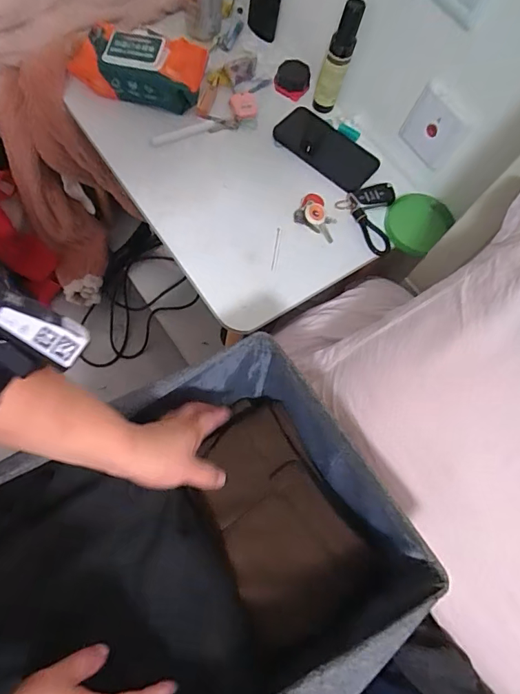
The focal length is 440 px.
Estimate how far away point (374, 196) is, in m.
0.668
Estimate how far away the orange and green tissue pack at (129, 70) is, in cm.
70.8
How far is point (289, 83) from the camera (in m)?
0.729
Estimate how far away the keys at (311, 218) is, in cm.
66.5
